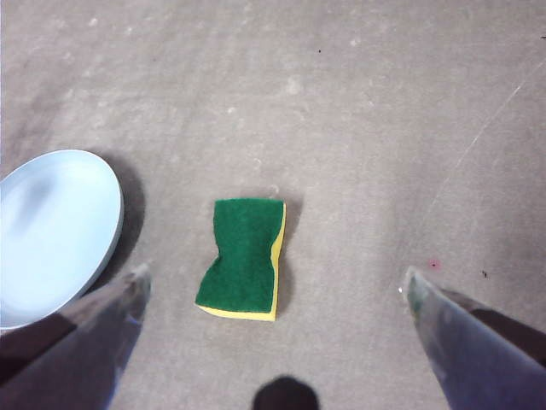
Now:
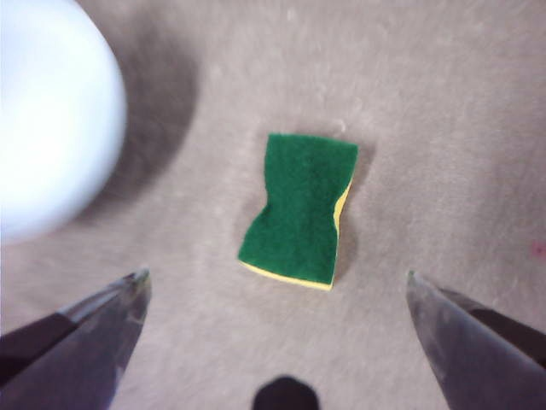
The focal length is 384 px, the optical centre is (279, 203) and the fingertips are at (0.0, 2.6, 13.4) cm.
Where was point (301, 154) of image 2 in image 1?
[239, 212]
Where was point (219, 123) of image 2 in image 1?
[180, 199]
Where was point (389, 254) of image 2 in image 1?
[320, 285]
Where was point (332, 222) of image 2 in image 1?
[269, 263]
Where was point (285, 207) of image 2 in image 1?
[231, 256]
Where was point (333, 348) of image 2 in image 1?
[282, 371]
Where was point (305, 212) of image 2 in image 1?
[246, 257]
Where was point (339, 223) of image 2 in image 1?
[279, 264]
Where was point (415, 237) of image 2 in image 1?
[338, 267]
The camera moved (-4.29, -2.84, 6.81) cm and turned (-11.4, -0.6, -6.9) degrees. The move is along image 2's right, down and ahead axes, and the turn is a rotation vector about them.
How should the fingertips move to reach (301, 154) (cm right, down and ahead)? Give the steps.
Same point in image 1: (239, 212)
Lens distortion: small
Corrected for the turn = (239, 212) rotated by (11.4, 0.6, 6.9) degrees = (246, 130)
Disparity in x = 246 - 301 = -55 px
Pixels from centre = 246 - 279 = -33 px
Depth = (focal length · move right - pixels from centre · move ahead) / disparity = (384 · (-4.29) - (-33) · 6.81) / (-55) = (-1647.36 - (-224.73)) / (-55) = -1422.63 / (-55) = 25.9 cm
Right of the camera = (x - centre x) · depth / focal length = (301 - 279) · 25.9 / 384 = 1.5 cm
Down from the camera = (y - centre y) · depth / focal length = (154 - 203) · 25.9 / 384 = -3.3 cm
From the fingertips = (right, down, depth) - fingertips = (1.5, -3.3, 25.9) - (0.0, 2.6, 13.4) = (1.5, -5.9, 12.5) cm
If I closed now, would that point be between the fingertips? no
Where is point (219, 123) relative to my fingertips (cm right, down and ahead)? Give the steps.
Same point in image 1: (180, 199)
Lens distortion: small
Corrected for the turn = (180, 199) rotated by (11.4, 0.6, 6.9) degrees = (188, 110)
Disparity in x = 188 - 219 = -31 px
Pixels from centre = 188 - 279 = -91 px
Depth = (focal length · move right - pixels from centre · move ahead) / disparity = (384 · (-4.29) - (-91) · 6.81) / (-31) = (-1647.36 - (-619.71)) / (-31) = -1027.65 / (-31) = 33.2 cm
Right of the camera = (x - centre x) · depth / focal length = (219 - 279) · 33.2 / 384 = -5.2 cm
Down from the camera = (y - centre y) · depth / focal length = (123 - 203) · 33.2 / 384 = -6.9 cm
From the fingertips = (right, down, depth) - fingertips = (-5.2, -6.9, 33.2) - (0.0, 2.6, 13.4) = (-5.2, -9.5, 19.8) cm
If I closed now, would that point be between the fingertips? no
